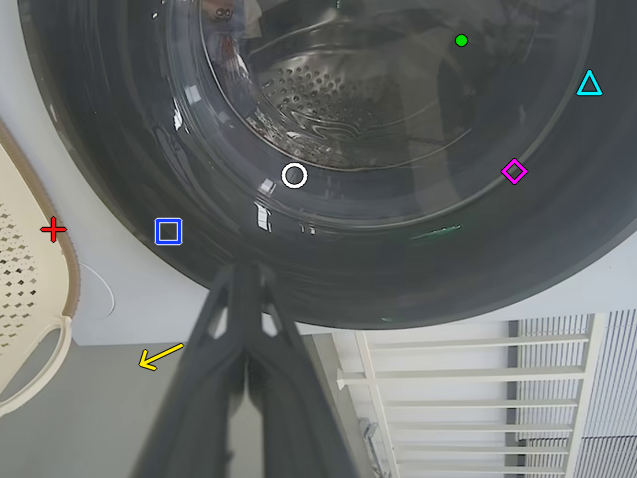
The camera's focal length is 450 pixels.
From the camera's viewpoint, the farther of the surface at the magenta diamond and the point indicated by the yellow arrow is the point indicated by the yellow arrow.
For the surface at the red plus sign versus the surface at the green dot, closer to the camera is the surface at the green dot.
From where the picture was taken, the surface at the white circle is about 398 millimeters away.
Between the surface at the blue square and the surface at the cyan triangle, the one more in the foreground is the surface at the cyan triangle.
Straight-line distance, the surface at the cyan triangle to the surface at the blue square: 324 millimeters.
